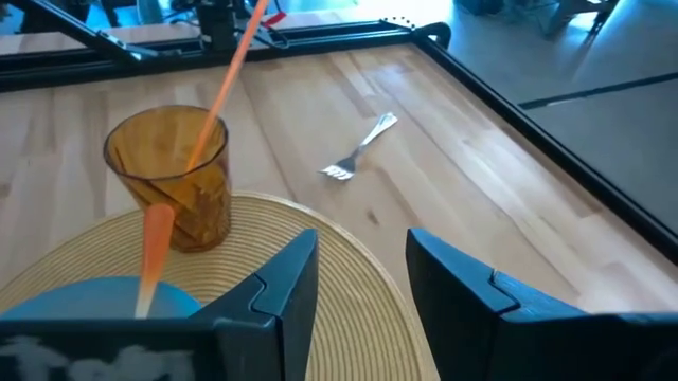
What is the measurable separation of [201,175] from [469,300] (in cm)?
22.4

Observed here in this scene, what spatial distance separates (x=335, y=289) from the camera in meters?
0.31

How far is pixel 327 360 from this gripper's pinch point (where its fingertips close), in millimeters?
197

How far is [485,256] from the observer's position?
34.8 cm

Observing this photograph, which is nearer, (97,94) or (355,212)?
(355,212)

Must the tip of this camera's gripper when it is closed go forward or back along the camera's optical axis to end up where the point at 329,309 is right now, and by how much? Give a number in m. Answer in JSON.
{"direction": "forward", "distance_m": 0.188}

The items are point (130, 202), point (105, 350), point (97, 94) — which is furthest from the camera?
point (97, 94)

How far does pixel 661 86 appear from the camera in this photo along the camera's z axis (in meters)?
2.38

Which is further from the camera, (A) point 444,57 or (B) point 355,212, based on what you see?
(A) point 444,57

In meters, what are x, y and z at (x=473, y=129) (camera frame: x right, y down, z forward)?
(0.196, -0.084, 0.495)

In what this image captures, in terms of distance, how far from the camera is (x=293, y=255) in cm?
8.5

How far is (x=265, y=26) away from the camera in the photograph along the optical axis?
61.2 centimetres

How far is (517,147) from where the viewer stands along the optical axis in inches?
18.68

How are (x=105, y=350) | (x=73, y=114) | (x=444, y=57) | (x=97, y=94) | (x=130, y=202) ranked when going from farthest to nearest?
(x=444, y=57) > (x=97, y=94) > (x=73, y=114) > (x=130, y=202) > (x=105, y=350)

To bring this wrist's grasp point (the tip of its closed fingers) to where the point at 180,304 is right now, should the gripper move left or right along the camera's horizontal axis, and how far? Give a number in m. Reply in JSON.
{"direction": "left", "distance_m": 0.113}

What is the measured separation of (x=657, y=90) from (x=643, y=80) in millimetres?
127

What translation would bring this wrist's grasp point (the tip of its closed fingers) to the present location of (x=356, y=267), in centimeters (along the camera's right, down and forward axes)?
(0.9, 5.5, 21.8)

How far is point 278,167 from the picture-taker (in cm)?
41.3

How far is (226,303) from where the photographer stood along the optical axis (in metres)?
0.06

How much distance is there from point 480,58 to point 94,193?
2.61 metres

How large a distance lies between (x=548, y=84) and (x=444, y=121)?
2.25m

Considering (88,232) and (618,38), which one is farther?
(618,38)

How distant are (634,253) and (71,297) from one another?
0.51m

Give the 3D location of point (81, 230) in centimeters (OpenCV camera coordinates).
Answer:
(-24.5, 4.0, 33.1)

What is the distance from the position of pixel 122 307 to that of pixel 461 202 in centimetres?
33.7

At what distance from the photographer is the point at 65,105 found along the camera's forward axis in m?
0.46

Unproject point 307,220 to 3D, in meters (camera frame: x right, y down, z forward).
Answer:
(-0.029, 0.033, 0.361)
